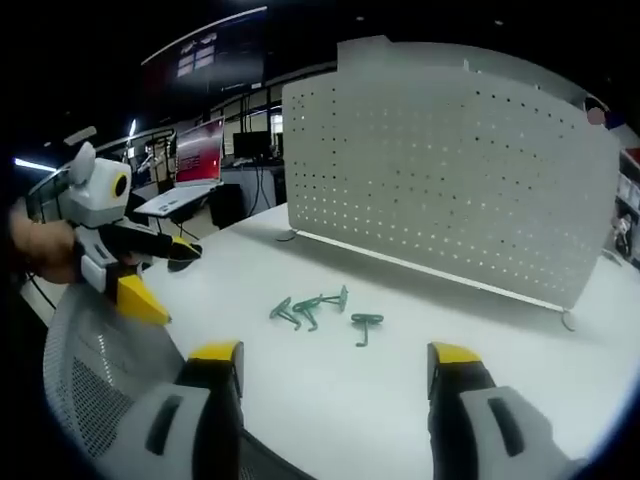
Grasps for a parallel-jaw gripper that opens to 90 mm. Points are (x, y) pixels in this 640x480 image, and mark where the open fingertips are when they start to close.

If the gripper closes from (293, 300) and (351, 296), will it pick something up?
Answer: Yes

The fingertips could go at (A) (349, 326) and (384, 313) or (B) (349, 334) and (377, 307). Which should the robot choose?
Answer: B

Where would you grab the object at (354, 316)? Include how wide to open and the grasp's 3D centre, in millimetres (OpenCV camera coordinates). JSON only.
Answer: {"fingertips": [[364, 335], [369, 306]], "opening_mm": 56, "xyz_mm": [48, 104, 279]}

